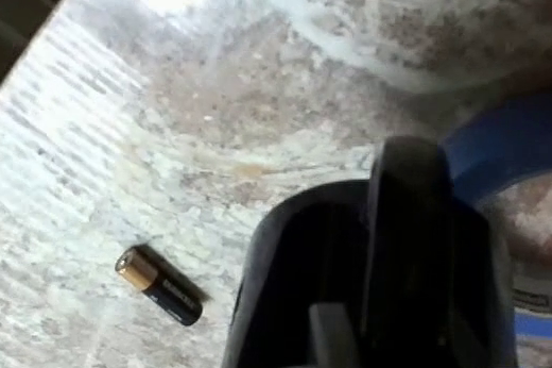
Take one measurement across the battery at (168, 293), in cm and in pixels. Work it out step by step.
True span ≈ 5.0 cm
Opposite edges: (122, 255), (198, 318)
Apparent span = √((198 - 122)² + (318 - 255)²) = 99 px
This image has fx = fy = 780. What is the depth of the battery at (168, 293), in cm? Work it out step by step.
Depth = focal length · true span / apparent span = 780 · 5.0 / 99 = 39.4 cm
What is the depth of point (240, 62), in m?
0.275
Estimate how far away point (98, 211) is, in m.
0.355
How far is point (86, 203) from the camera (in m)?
0.352
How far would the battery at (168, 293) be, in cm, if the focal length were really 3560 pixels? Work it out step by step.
Depth = focal length · true span / apparent span = 3560 · 5.0 / 99 = 179.8 cm
